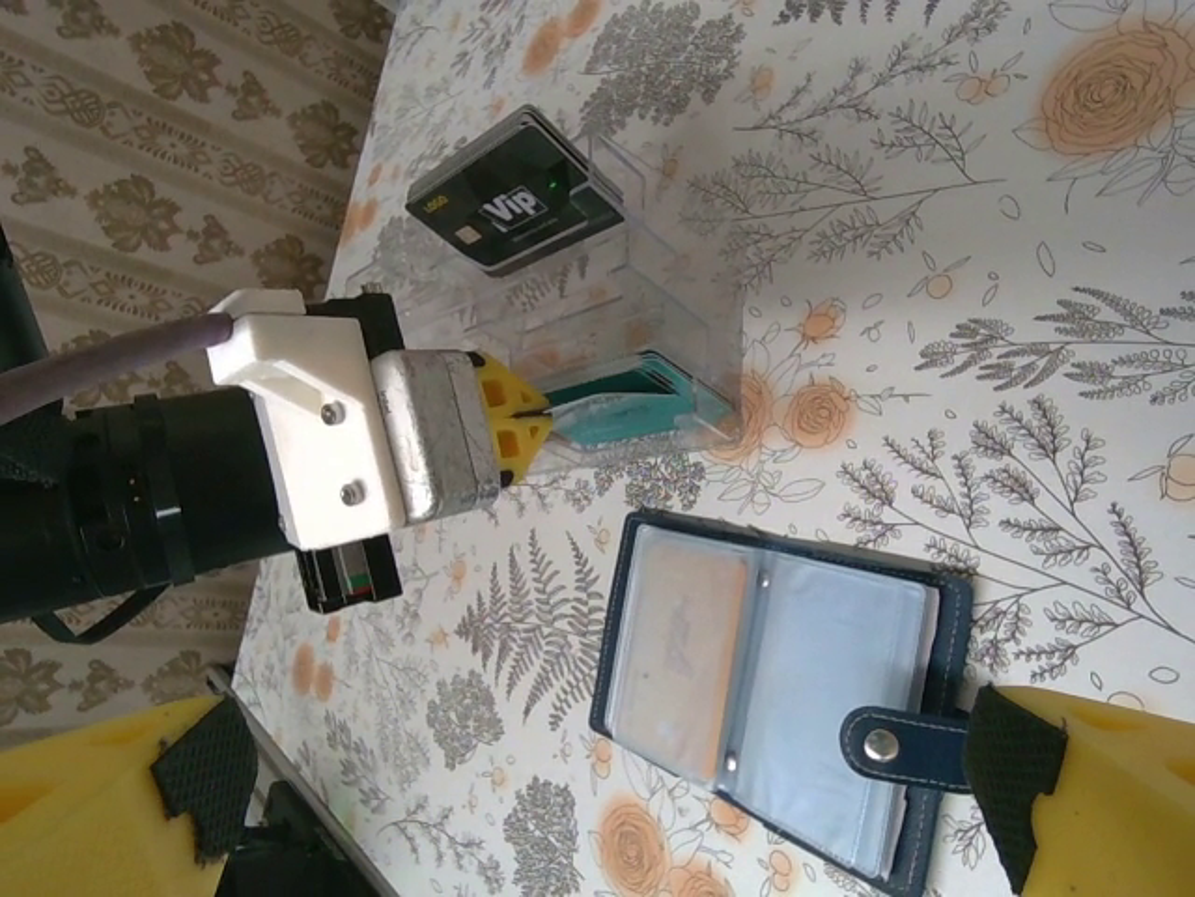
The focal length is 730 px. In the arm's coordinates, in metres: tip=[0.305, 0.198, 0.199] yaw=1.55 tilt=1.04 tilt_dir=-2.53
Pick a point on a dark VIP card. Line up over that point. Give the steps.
Dark VIP card: pixel (512, 197)
Where the gripper would land: (1047, 703)
Offset right in the image: about -0.129 m
Offset up in the image: about 0.197 m
Image right, in the arm's axes = (cos(yaw), sin(yaw)) = (cos(1.55), sin(1.55)) = (0.021, 1.000)
Image up, in the arm's axes = (-sin(yaw), cos(yaw)) = (-1.000, 0.021)
Move = offset right * image right + offset up * image up = -0.129 * (0.021, 1.000) + 0.197 * (-1.000, 0.021) = (-0.200, -0.125) m
Goal = tip + move = (0.305, 0.198) + (-0.200, -0.125) = (0.105, 0.073) m
Length of the move = sqrt((-0.200)^2 + (-0.125)^2) = 0.236 m
Already lined up (within 0.02 m)? 0.236 >= 0.02, so no
